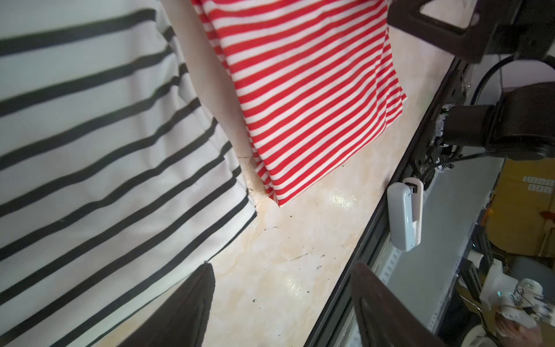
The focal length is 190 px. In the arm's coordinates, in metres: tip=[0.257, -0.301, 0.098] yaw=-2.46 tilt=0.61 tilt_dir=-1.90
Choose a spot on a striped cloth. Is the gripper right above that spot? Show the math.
Striped cloth: pixel (303, 53)
Where the gripper would land: (232, 225)
Offset right in the image ≈ 0.055 m
Offset up in the image ≈ 0.123 m
Image right, in the arm's axes = (cos(yaw), sin(yaw)) = (cos(-2.46), sin(-2.46)) = (-0.777, -0.630)
Image up, in the arm's axes = (-sin(yaw), cos(yaw)) = (0.630, -0.777)
Move = offset right * image right + offset up * image up = 0.055 * (-0.777, -0.630) + 0.123 * (0.630, -0.777) = (0.035, -0.130) m
Goal = tip + move = (0.257, -0.301) + (0.035, -0.130) = (0.292, -0.431) m
Distance to move = sqrt(0.035^2 + (-0.130)^2) = 0.135 m
Lined up (within 0.02 m)? 0.135 >= 0.02, so no
